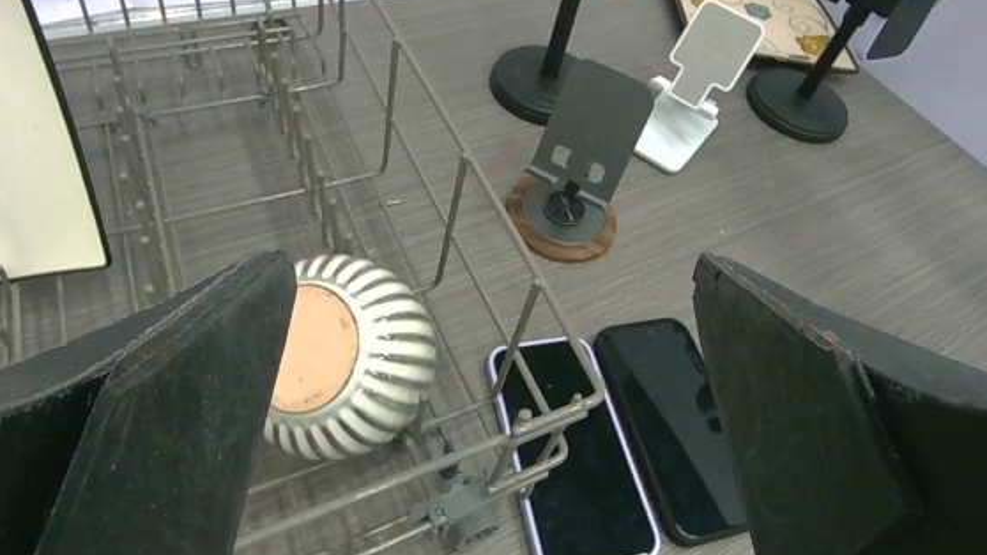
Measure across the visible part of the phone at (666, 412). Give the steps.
Real size ≈ 14.7 cm
Endpoints: (637, 323), (709, 540)
Size in pixels = √((709 - 637)² + (540 - 323)²) = 229 px
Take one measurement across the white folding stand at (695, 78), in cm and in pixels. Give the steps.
Real size ≈ 15.5 cm
Endpoints: (652, 162), (732, 10)
Size in pixels = √((732 - 652)² + (162 - 10)²) = 172 px
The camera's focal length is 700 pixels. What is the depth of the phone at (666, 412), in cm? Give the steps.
Distance = focal length × real size / size in pixels = 700 × 14.7 / 229 = 44.9 cm
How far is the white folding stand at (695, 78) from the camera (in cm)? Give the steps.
Distance = focal length × real size / size in pixels = 700 × 15.5 / 172 = 63.1 cm
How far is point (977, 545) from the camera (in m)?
0.064
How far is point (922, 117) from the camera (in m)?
0.802
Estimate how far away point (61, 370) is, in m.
0.081
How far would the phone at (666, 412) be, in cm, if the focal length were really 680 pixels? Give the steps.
Distance = focal length × real size / size in pixels = 680 × 14.7 / 229 = 43.7 cm
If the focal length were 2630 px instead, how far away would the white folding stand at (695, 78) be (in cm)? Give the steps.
Distance = focal length × real size / size in pixels = 2630 × 15.5 / 172 = 237.0 cm
